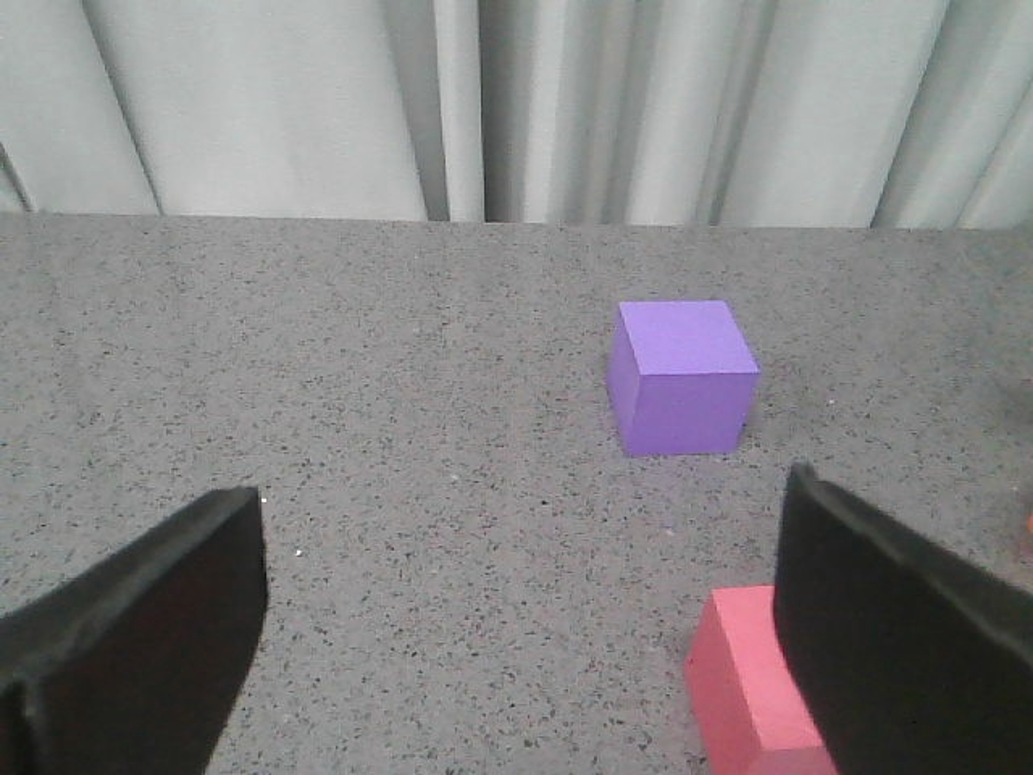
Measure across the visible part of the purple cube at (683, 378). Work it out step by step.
Actual size ≈ 8.3 cm
Edge pixels: (681, 300), (685, 452)
Size in pixels = √((685 − 681)² + (452 − 300)²) = 152 px
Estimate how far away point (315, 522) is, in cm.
38.7
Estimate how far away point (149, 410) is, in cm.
43.9
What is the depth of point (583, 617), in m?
0.353
